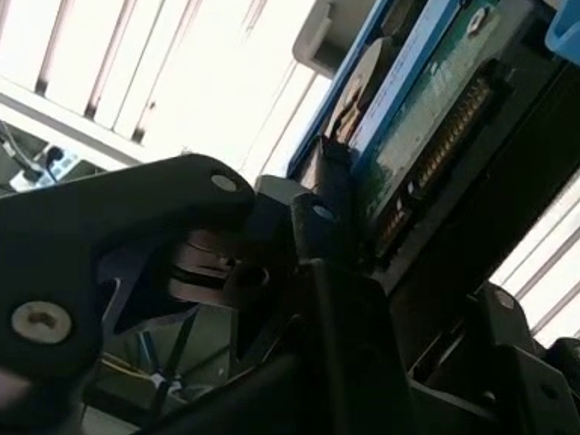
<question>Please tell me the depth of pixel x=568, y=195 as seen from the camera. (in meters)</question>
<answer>~0.477 meters</answer>
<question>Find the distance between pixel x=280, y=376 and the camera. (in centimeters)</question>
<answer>~8.1 centimeters</answer>
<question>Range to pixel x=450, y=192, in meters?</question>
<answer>~0.108 meters</answer>
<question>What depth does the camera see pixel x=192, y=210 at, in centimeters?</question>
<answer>~10.2 centimeters</answer>
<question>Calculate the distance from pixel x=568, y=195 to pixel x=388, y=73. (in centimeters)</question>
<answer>~37.5 centimeters</answer>
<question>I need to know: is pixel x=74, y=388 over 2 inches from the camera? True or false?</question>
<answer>true</answer>
